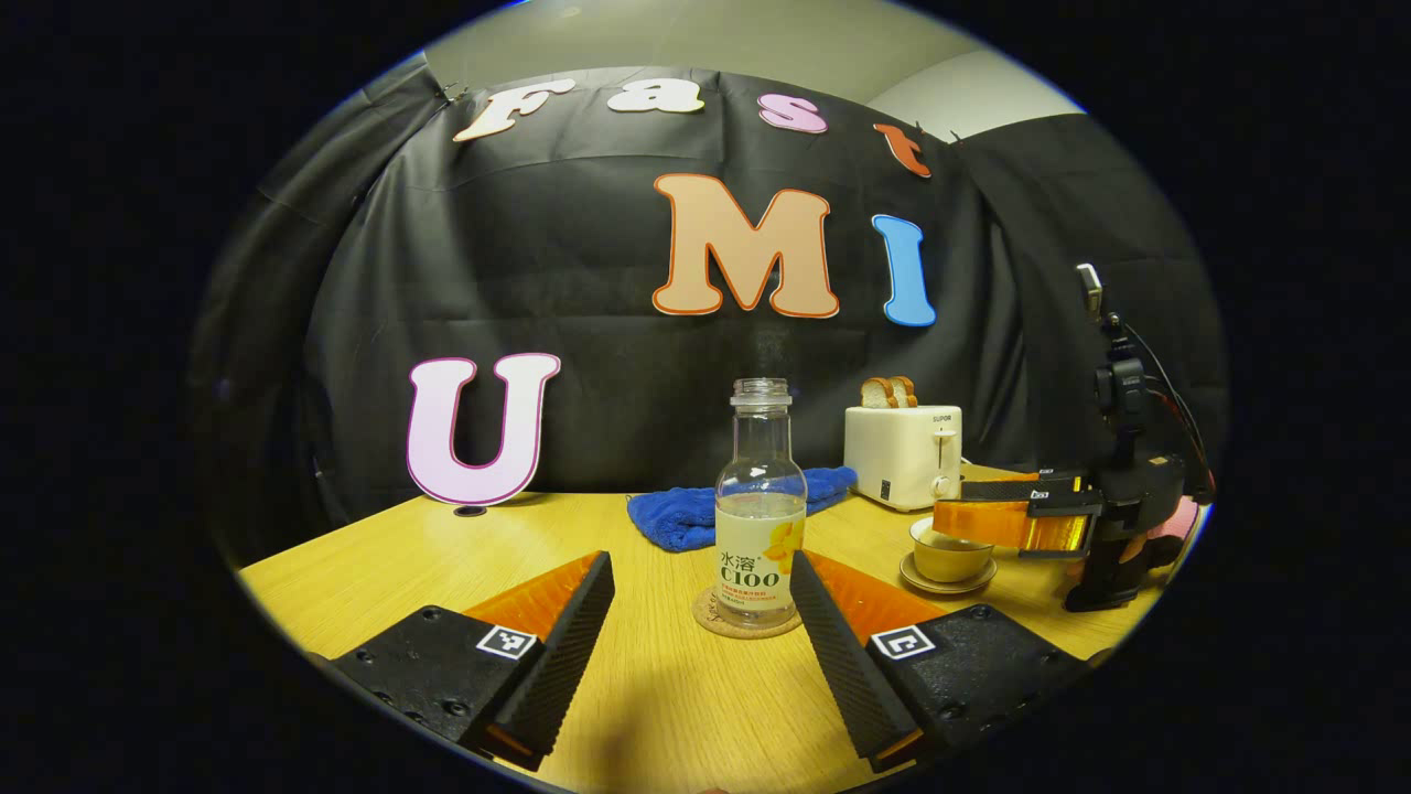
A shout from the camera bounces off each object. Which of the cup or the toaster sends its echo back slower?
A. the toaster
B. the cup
A
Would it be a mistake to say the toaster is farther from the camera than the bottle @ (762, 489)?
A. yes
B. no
B
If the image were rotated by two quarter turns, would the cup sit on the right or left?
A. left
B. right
A
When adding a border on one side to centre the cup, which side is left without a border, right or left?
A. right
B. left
B
